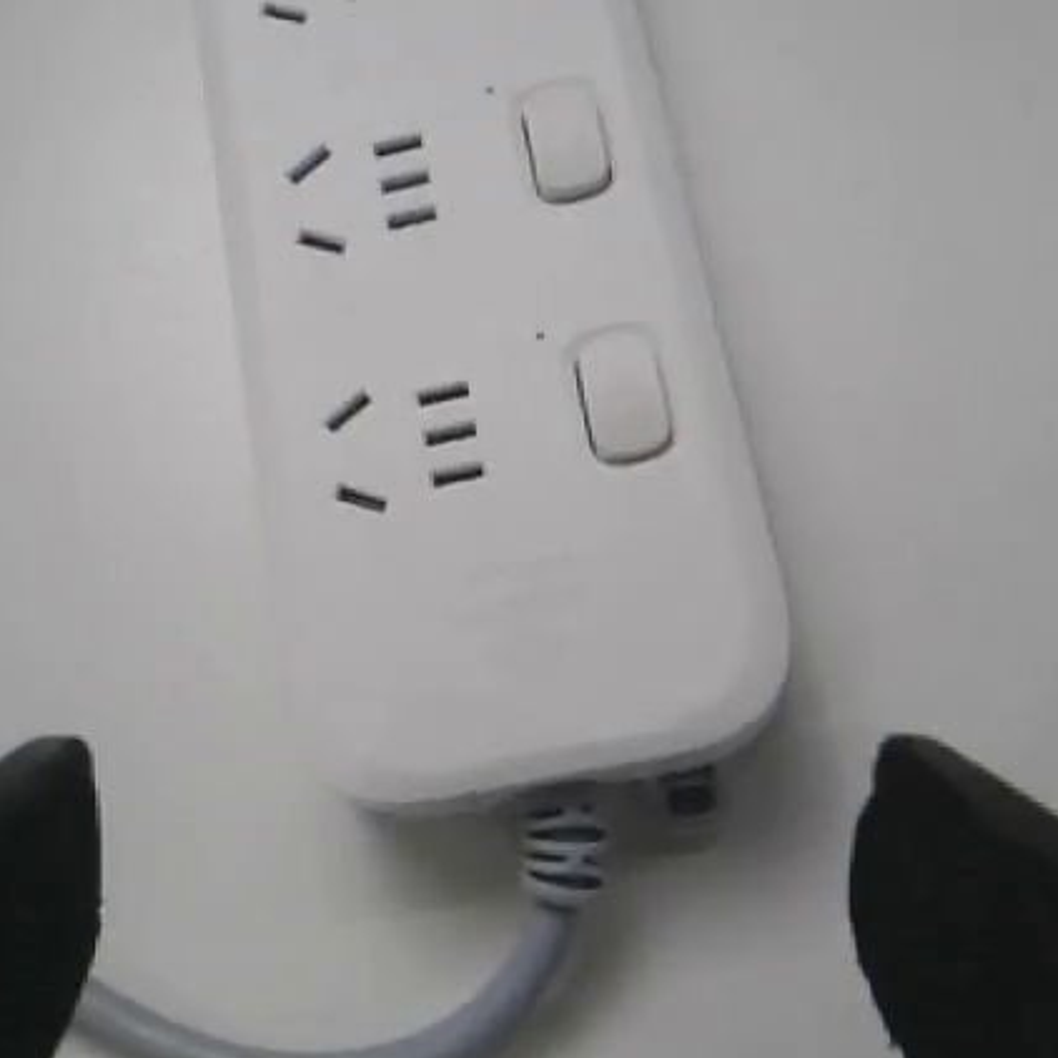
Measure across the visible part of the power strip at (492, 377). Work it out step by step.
True span ≈ 6.8 cm
Edge pixels: (250, 416), (721, 341)
Span in the image = sqrt((721 - 250)^2 + (416 - 341)^2) = 477 px
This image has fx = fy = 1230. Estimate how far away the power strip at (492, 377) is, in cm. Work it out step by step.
Depth = focal length * true span / span in the image = 1230 * 6.8 / 477 = 17.5 cm
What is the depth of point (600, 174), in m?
0.180
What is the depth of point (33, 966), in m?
0.102
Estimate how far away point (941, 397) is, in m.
0.204
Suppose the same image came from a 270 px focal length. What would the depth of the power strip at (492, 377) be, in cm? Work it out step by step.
Depth = focal length * true span / span in the image = 270 * 6.8 / 477 = 3.8 cm
